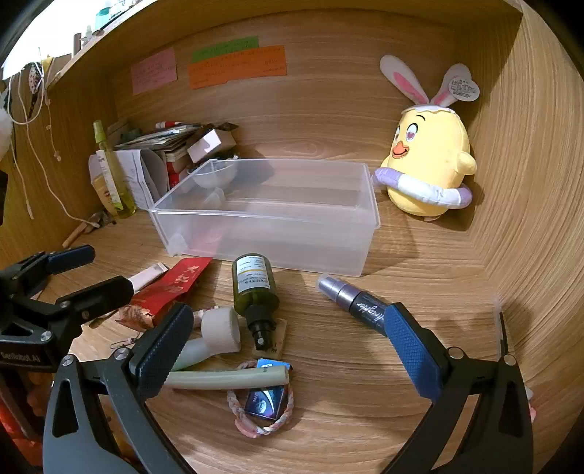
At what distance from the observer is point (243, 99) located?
372 millimetres

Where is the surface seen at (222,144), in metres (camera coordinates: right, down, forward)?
(-0.122, -0.180, 0.378)

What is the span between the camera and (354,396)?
0.142 meters

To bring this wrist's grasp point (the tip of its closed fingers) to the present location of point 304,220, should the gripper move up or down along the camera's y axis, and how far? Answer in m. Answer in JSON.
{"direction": "up", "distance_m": 0.056}

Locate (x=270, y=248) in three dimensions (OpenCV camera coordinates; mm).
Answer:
(-18, 7, 239)

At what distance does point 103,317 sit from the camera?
202 millimetres

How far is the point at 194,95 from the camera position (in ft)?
1.228

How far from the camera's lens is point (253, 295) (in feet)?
0.608

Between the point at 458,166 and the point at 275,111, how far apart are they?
1.082 feet

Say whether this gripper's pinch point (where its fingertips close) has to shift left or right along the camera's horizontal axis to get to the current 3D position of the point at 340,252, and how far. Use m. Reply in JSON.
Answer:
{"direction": "right", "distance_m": 0.051}

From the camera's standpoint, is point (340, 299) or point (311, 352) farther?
point (340, 299)

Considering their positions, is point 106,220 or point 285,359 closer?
point 285,359

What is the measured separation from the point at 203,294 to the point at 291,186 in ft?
0.702

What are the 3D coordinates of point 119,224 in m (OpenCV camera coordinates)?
(-0.347, -0.037, 0.372)

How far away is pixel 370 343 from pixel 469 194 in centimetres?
24.2

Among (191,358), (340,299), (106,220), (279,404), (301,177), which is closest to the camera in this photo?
(279,404)

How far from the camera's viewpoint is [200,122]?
1.359 ft

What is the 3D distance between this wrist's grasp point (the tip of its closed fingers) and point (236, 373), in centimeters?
7.2

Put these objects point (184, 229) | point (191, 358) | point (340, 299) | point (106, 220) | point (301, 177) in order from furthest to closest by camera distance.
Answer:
1. point (106, 220)
2. point (301, 177)
3. point (184, 229)
4. point (340, 299)
5. point (191, 358)

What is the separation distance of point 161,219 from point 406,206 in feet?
1.081

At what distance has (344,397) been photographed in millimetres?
143

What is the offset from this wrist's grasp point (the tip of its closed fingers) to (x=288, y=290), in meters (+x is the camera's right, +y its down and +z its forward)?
(-0.001, 0.014, 0.105)

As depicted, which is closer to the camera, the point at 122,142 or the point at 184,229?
the point at 184,229

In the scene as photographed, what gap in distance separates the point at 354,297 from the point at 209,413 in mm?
161

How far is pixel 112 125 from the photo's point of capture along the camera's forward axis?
0.352 meters

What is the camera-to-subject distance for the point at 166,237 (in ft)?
0.874

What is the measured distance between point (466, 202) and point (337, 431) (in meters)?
0.298
